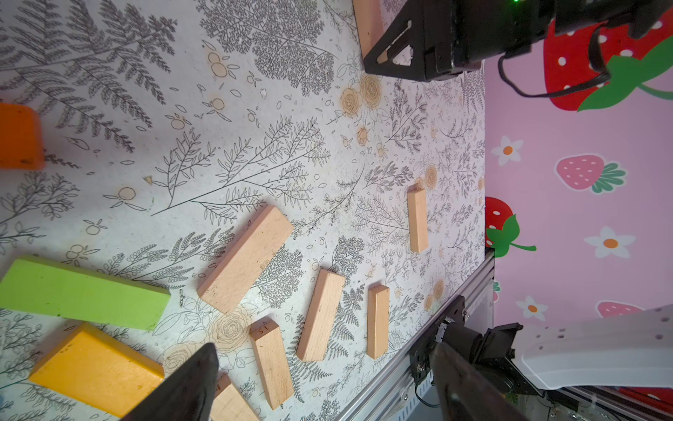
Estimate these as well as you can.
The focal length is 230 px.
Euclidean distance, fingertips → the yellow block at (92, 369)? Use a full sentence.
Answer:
The yellow block at (92, 369) sits 0.154 metres from the gripper's fingertips.
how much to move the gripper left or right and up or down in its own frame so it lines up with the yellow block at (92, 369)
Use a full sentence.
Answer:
Move the gripper 0.143 metres to the left and 0.052 metres down.
